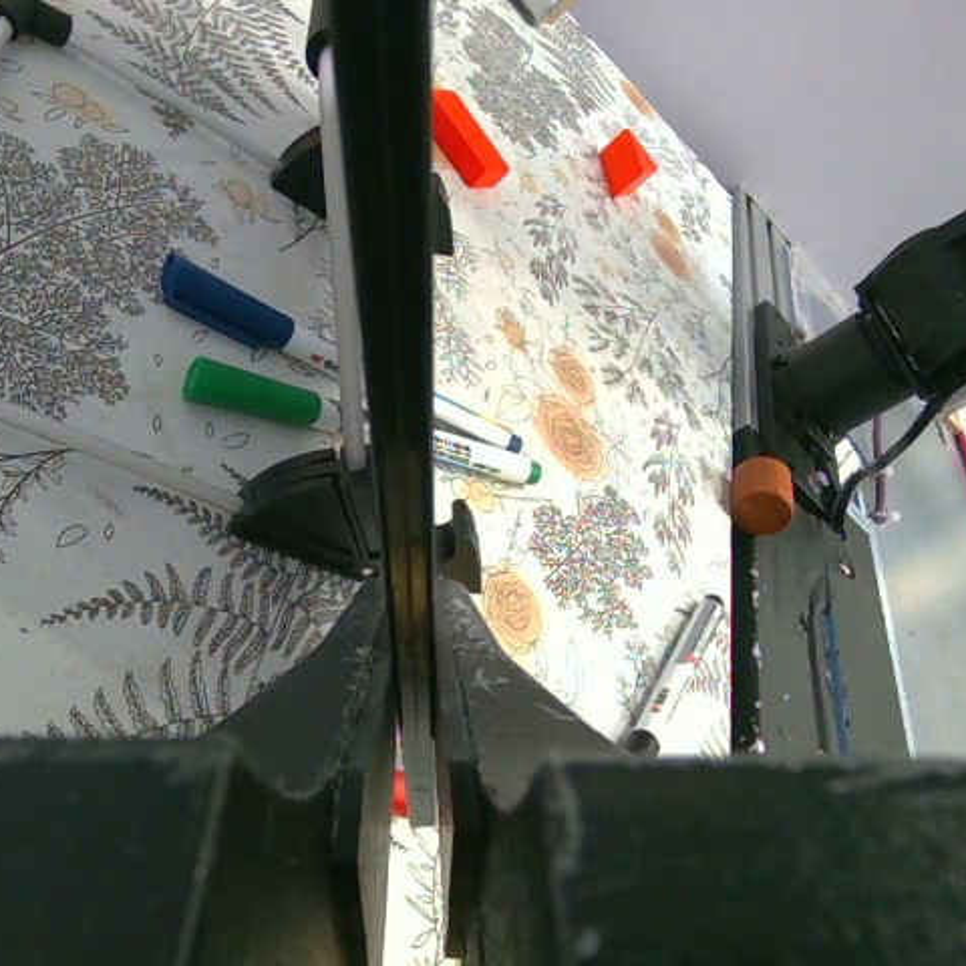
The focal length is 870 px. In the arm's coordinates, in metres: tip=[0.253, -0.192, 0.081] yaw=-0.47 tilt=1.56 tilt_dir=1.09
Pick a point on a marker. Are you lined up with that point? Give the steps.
Marker: pixel (198, 292)
Where the gripper would land if it went straight down: (211, 739)
Offset right in the image ≈ -0.031 m
Offset up in the image ≈ 0.123 m
Image right, in the arm's axes = (cos(yaw), sin(yaw)) = (cos(-0.47), sin(-0.47)) = (0.892, -0.453)
Image up, in the arm's axes = (-sin(yaw), cos(yaw)) = (0.453, 0.892)
Move = offset right × image right + offset up × image up = -0.031 × (0.892, -0.453) + 0.123 × (0.453, 0.892) = (0.028, 0.124) m
Target = tip + move = (0.253, -0.192) + (0.028, 0.124) = (0.281, -0.068) m
Length of the move = √(0.028² + 0.124²) = 0.127 m
Lined up (within 0.02 m)? 0.127 ≥ 0.02, so no
